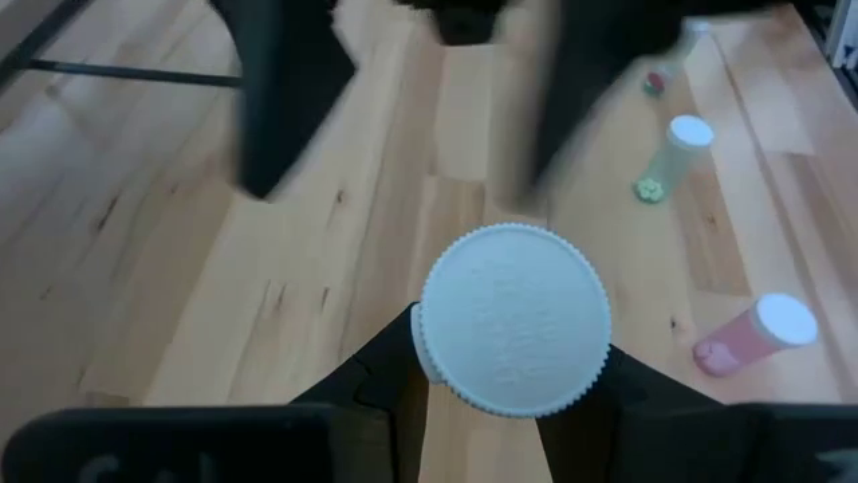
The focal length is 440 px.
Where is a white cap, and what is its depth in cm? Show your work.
Position in the image: (514, 319)
Edge pixels: (428, 277), (603, 364)
Apparent size = √((603 - 428)² + (364 - 277)²) = 195 px
True size ≈ 2.8 cm
Distance = focal length · true size / apparent size = 440 · 2.8 / 195 = 6.3 cm
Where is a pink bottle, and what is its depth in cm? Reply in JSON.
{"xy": [772, 328], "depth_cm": 20.2}
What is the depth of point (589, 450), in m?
0.07
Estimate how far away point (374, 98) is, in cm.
36.6
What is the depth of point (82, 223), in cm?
29.1
